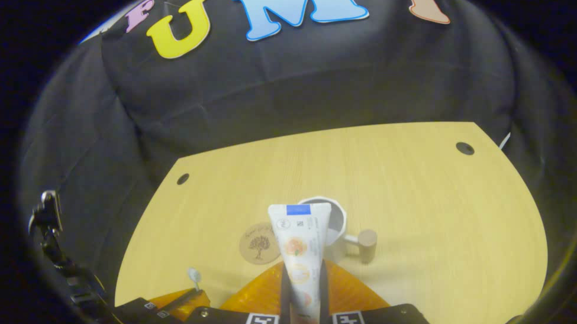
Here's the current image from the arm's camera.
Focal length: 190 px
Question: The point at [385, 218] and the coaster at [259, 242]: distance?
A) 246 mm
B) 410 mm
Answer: A

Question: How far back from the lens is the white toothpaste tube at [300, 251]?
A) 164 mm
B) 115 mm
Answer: B

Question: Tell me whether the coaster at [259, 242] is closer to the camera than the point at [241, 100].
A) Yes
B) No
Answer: A

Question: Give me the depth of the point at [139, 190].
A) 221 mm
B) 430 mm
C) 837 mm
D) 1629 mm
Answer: C

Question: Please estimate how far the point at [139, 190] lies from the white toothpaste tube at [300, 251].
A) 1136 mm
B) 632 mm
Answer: A

